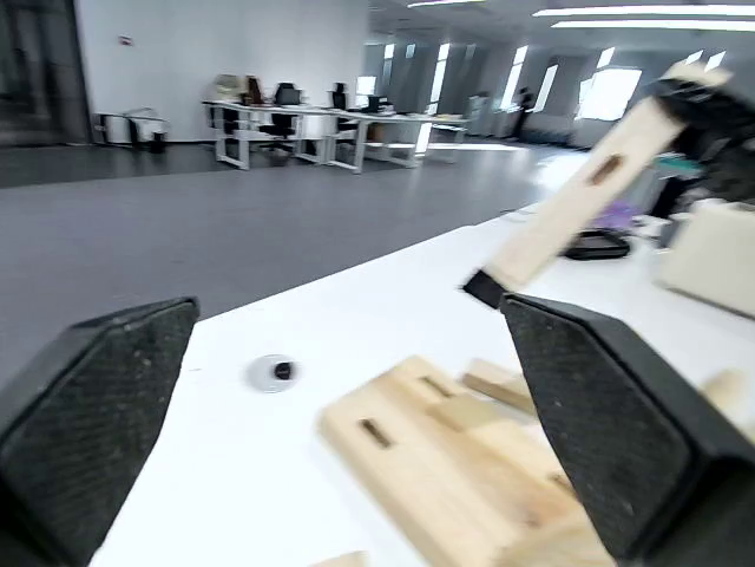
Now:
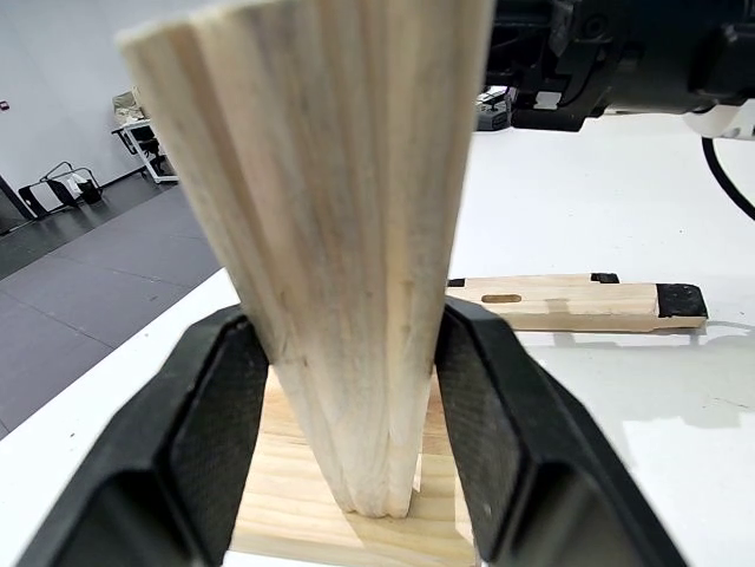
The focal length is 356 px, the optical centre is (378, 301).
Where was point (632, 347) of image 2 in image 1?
hidden
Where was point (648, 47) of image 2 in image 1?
out of view
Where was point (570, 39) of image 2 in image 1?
out of view
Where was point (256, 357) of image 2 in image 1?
on the gripper
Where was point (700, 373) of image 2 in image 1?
out of view
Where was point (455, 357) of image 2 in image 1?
on the gripper
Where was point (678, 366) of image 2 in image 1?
out of view
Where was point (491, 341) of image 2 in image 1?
on the gripper
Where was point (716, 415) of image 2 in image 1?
out of view
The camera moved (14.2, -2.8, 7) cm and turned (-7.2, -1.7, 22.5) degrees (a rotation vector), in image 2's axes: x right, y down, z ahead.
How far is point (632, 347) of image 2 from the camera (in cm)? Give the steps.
Match in image 1: hidden, so can't triangulate
Estimated depth: about 25.1 cm
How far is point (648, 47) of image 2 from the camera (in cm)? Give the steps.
Match in image 1: out of view, so can't triangulate
Estimated depth: about 11.4 cm
